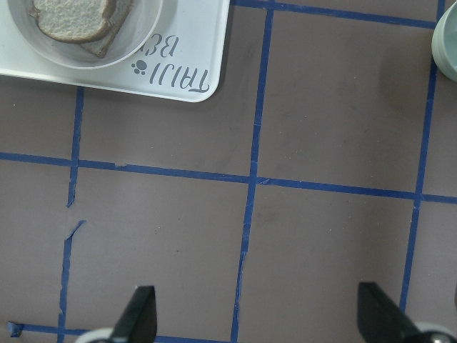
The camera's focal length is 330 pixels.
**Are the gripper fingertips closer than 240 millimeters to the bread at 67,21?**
no

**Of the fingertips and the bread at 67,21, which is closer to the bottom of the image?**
the fingertips

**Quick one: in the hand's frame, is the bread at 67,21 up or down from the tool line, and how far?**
up: 215 millimeters

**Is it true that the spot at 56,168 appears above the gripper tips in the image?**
yes

